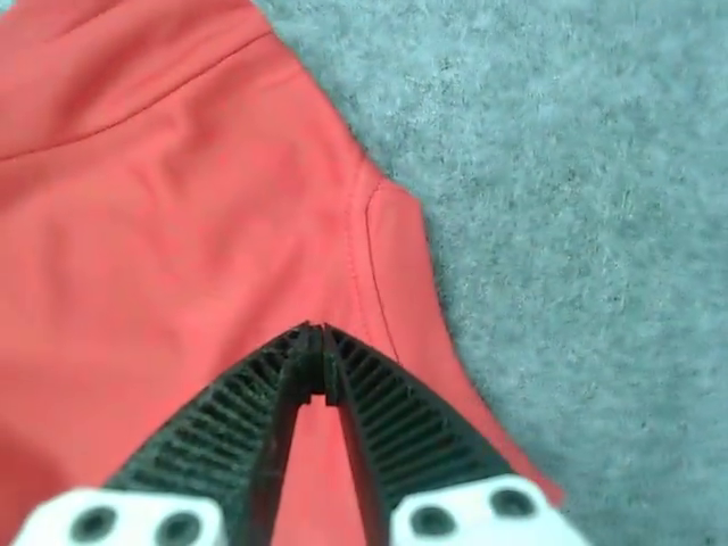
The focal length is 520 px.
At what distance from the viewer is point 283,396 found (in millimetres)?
107

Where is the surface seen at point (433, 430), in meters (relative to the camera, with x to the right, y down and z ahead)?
(0.014, 0.030, 0.095)

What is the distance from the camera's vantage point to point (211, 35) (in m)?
0.182

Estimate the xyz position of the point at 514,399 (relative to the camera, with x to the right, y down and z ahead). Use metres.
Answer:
(0.053, 0.045, 0.176)

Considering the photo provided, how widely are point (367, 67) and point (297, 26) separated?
2.9 centimetres

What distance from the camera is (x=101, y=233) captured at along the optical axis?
0.180 m

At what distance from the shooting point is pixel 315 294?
17.9 cm

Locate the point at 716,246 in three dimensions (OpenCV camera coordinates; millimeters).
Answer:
(119, -7, 172)

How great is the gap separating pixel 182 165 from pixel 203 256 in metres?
0.033

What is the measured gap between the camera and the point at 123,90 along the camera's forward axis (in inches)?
7.21

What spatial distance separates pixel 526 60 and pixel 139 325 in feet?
0.523

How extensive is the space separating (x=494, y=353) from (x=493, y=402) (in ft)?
0.054

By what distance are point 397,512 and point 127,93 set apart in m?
0.168

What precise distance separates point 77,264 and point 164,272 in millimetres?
31

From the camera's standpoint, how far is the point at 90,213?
0.181m

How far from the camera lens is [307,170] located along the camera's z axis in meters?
0.182

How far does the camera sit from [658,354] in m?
0.173

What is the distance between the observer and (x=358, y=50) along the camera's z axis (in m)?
0.180
